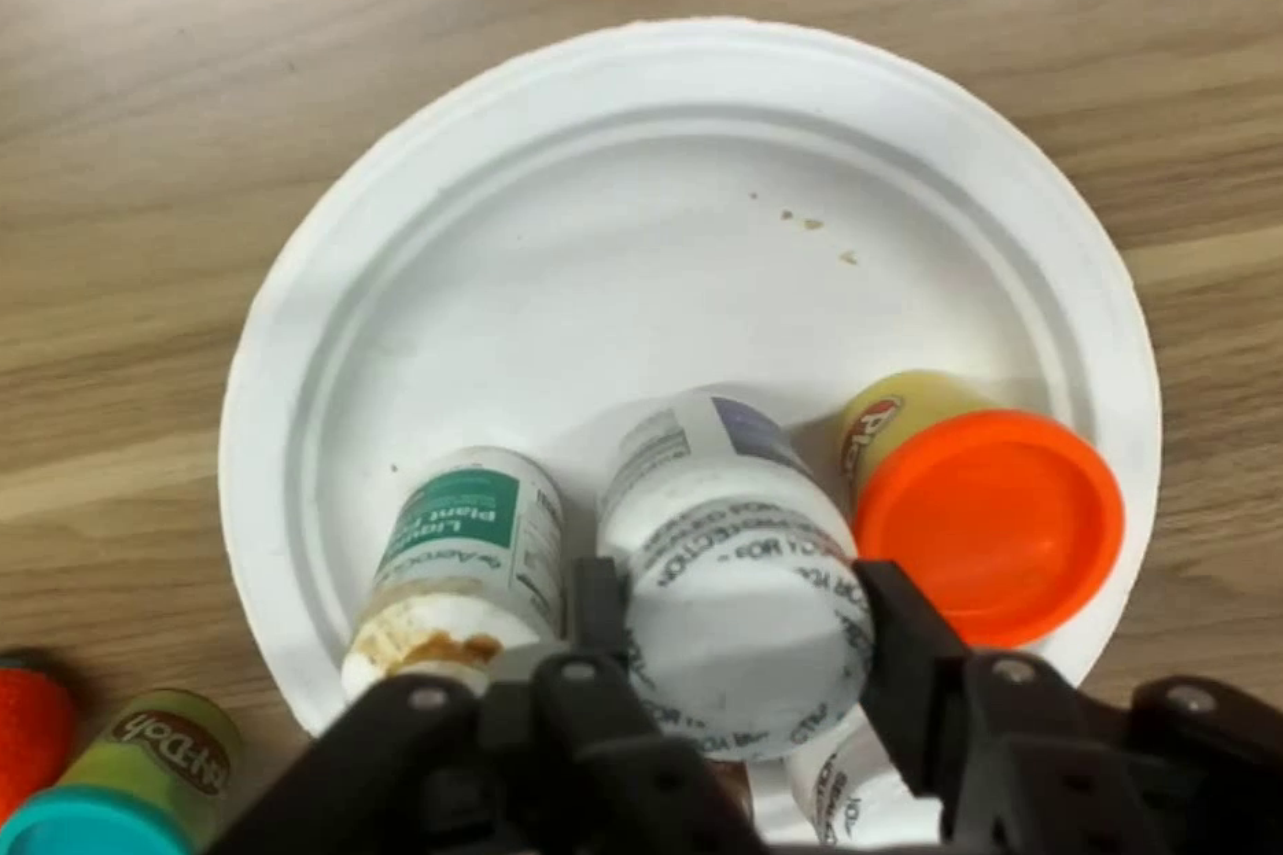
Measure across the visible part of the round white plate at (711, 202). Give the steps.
Real span ≈ 20.3 cm
Edges: (226, 396), (1144, 331)
Apparent span = √((1144 − 226)² + (396 − 331)²) = 920 px
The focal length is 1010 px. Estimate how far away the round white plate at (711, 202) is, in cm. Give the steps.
Depth = focal length × real span / apparent span = 1010 × 20.3 / 920 = 22.3 cm
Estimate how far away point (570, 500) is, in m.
0.26
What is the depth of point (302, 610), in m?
0.25
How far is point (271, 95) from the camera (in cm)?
22.3
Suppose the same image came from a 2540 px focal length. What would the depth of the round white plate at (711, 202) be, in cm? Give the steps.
Depth = focal length × real span / apparent span = 2540 × 20.3 / 920 = 56.0 cm
